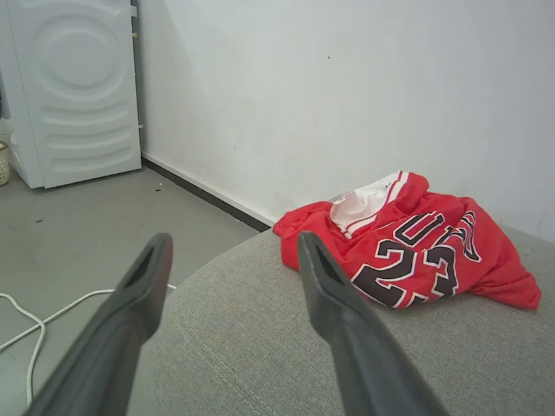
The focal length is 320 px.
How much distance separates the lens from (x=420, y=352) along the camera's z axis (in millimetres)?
287

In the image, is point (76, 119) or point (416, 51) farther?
point (76, 119)

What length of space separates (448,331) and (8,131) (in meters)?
1.49

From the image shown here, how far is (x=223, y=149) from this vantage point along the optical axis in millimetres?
1185

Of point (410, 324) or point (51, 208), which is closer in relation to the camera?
point (410, 324)

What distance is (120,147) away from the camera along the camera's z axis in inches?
55.29

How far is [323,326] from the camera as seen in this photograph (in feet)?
0.28

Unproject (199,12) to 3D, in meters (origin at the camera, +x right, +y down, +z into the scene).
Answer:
(-0.261, -0.658, 1.031)

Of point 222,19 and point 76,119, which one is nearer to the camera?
point 222,19

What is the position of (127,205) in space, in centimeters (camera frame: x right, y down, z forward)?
(-60.2, -1.0, 123.9)

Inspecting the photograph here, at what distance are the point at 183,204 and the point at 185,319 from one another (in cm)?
100.7

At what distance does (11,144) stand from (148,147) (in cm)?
57.5

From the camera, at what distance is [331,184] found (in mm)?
921

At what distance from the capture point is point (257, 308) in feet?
1.10

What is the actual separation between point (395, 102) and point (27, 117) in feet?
4.06

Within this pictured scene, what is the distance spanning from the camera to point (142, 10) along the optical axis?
1230 mm

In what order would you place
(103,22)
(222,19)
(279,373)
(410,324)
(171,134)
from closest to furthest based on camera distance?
(279,373)
(410,324)
(222,19)
(103,22)
(171,134)

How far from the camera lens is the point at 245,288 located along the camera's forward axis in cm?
36.0

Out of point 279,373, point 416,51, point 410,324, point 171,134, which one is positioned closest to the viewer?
point 279,373

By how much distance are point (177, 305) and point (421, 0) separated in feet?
2.34

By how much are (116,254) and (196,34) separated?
78.9 centimetres

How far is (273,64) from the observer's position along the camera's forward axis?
0.91m

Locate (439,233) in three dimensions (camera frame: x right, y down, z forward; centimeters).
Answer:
(17.2, 2.7, 36.3)
